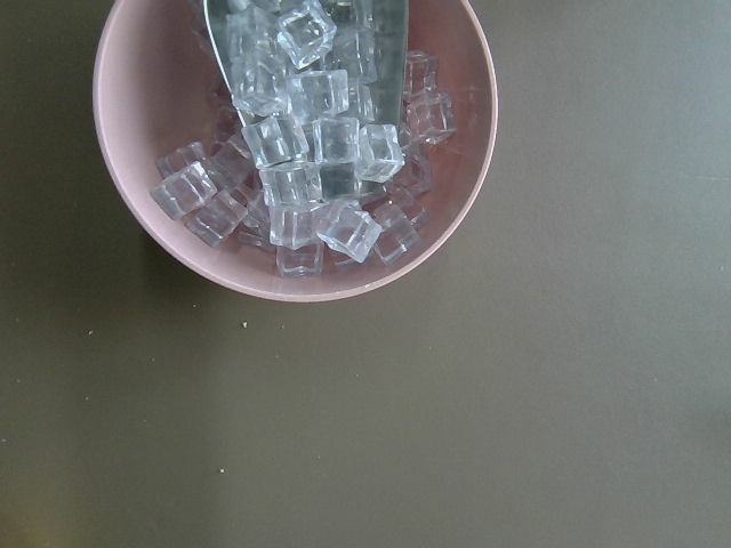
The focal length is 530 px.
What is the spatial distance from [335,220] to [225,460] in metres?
0.190

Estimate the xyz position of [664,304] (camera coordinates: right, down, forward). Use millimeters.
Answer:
(221, 24, 392)

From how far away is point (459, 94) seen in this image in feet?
1.002

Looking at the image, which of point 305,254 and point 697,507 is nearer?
point 305,254

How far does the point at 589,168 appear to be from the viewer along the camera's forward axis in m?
0.383

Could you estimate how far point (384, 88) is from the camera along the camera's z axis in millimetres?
280

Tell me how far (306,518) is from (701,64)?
0.438 metres

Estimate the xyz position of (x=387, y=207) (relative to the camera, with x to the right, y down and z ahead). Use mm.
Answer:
(12, -38, 306)

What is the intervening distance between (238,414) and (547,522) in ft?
0.776

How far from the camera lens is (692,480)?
39.8cm

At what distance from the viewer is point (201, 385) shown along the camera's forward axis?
353mm

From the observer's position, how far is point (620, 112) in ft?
1.265

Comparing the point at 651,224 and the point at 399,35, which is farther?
the point at 651,224

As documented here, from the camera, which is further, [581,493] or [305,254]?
[581,493]

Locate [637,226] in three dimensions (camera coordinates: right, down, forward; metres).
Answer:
(0.199, -0.034, 0.389)

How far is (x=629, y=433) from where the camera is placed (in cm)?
39.1

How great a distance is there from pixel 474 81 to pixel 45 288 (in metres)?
0.295

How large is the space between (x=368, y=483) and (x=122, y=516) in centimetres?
16.4

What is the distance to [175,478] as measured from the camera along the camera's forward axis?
0.352 meters

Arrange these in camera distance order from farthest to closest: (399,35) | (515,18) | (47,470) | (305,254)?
(515,18) → (47,470) → (305,254) → (399,35)

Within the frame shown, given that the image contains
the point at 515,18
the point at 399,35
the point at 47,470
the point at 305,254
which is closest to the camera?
the point at 399,35

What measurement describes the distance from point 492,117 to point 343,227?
0.323ft

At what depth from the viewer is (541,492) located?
0.383 metres
